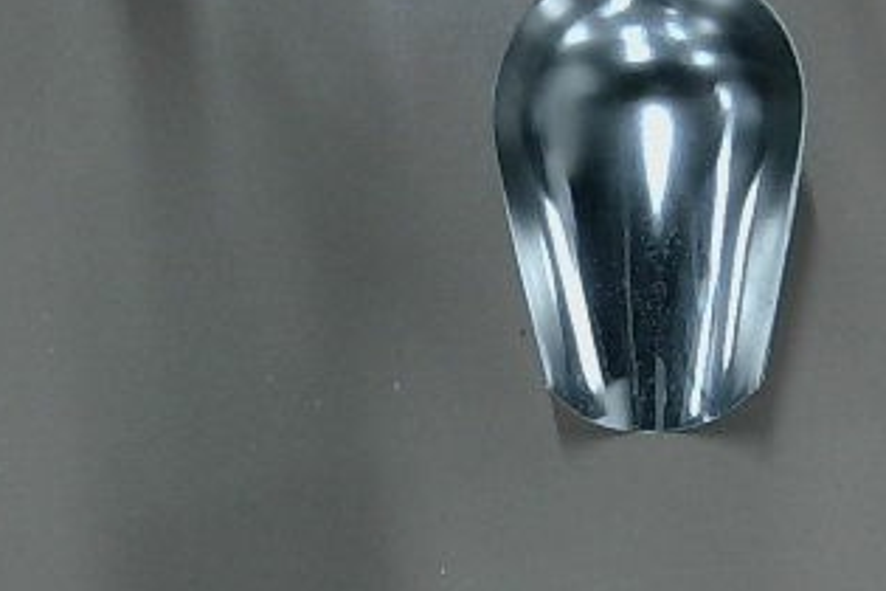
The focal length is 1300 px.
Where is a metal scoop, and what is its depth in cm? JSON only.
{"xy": [651, 83], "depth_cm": 40.3}
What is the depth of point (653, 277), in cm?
40.8
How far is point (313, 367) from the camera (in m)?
0.44
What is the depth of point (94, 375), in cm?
44.6
